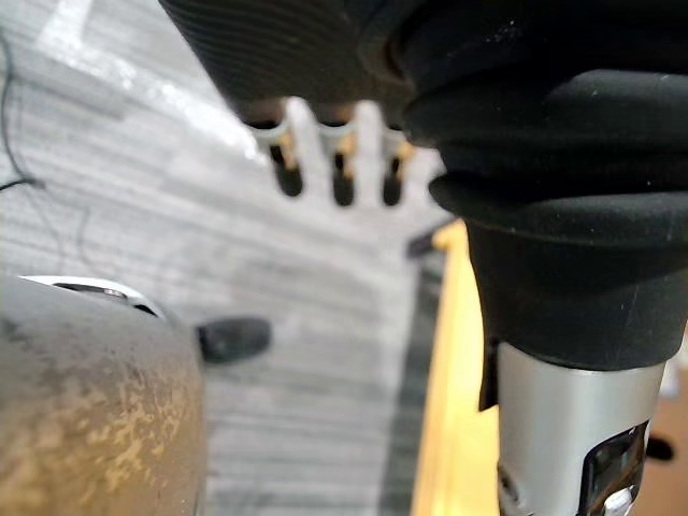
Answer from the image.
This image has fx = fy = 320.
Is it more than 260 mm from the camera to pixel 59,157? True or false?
True.
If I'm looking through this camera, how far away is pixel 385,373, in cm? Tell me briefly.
Pixel 385,373 has a depth from the camera of 58.0 cm.
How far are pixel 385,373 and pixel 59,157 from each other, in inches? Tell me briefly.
The real-world distance between pixel 385,373 and pixel 59,157 is approximately 23.3 in.
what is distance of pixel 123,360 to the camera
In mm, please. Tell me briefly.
The z-distance from the camera to pixel 123,360 is 117 mm.
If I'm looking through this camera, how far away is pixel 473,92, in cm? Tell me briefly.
Relative to the camera, pixel 473,92 sits at a depth of 5.0 cm.
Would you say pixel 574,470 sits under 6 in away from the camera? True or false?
True.
